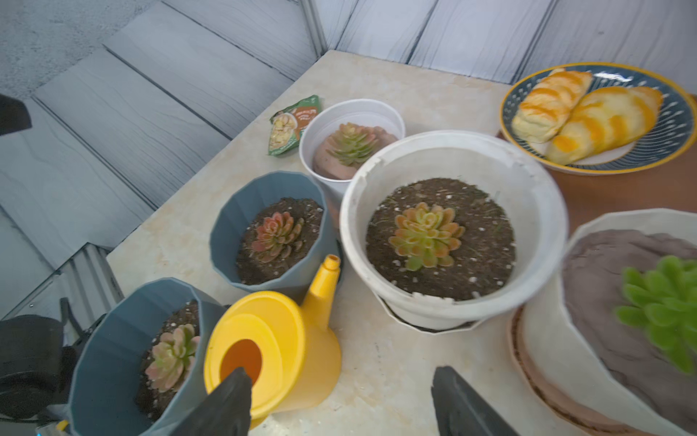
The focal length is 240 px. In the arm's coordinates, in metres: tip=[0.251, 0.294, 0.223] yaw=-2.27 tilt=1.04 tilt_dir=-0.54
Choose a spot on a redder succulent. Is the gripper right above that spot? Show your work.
Redder succulent: at (277, 241)
Spot straight below the gripper: (394, 387)
Error right in the image ≈ -0.105 m
Error up in the image ≈ 0.127 m
Image right, in the arm's axes = (cos(yaw), sin(yaw)) = (cos(-2.27), sin(-2.27)) = (-0.644, -0.765)
Image up, in the arm's axes = (-sin(yaw), cos(yaw)) = (0.765, -0.644)
Move = error right × image right + error up × image up = -0.105 × (-0.644, -0.765) + 0.127 × (0.765, -0.644) = (0.165, -0.001) m
Goal = tip + move = (0.251, 0.294) + (0.165, -0.001) = (0.416, 0.293) m
Distance to move = √(0.165² + (-0.001)²) = 0.165 m
Lined up (within 0.02 m)? 0.165 ≥ 0.02, so no
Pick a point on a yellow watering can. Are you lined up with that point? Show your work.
Yellow watering can: at (274, 338)
Spot straight below the gripper: (394, 387)
Error right in the image ≈ -0.083 m
Error up in the image ≈ 0.028 m
Image right, in the arm's axes = (cos(yaw), sin(yaw)) = (cos(-2.27), sin(-2.27)) = (-0.644, -0.765)
Image up, in the arm's axes = (-sin(yaw), cos(yaw)) = (0.765, -0.644)
Move = error right × image right + error up × image up = -0.083 × (-0.644, -0.765) + 0.028 × (0.765, -0.644) = (0.075, 0.045) m
Goal = tip + move = (0.251, 0.294) + (0.075, 0.045) = (0.326, 0.339) m
Distance to move = √(0.075² + 0.045²) = 0.087 m
Lined up (within 0.02 m)? 0.087 ≥ 0.02, so no
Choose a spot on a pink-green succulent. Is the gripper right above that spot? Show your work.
Pink-green succulent: at (168, 371)
Spot straight below the gripper: (394, 387)
Error right in the image ≈ -0.219 m
Error up in the image ≈ 0.010 m
Image right, in the arm's axes = (cos(yaw), sin(yaw)) = (cos(-2.27), sin(-2.27)) = (-0.644, -0.765)
Image up, in the arm's axes = (-sin(yaw), cos(yaw)) = (0.765, -0.644)
Move = error right × image right + error up × image up = -0.219 × (-0.644, -0.765) + 0.010 × (0.765, -0.644) = (0.149, 0.161) m
Goal = tip + move = (0.251, 0.294) + (0.149, 0.161) = (0.400, 0.455) m
Distance to move = √(0.149² + 0.161²) = 0.219 m
Lined up (within 0.02 m)? 0.219 ≥ 0.02, so no
